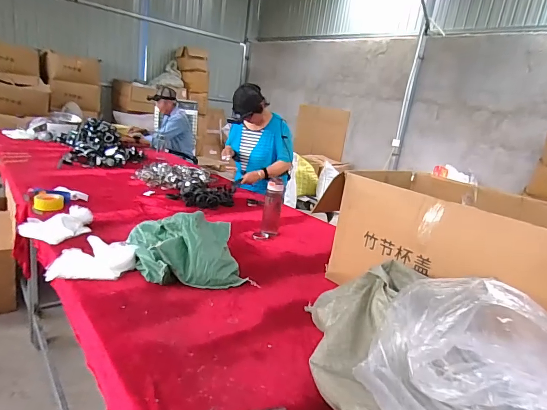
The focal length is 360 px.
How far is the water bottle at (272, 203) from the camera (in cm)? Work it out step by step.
Edge pixels: (278, 178), (268, 235)
Actual span ≈ 25.3 cm
Apparent span = sqrt((278 - 268)^2 + (235 - 178)^2) = 58 px
Depth = focal length * actual span / apparent span = 360 * 25.3 / 58 = 157.0 cm
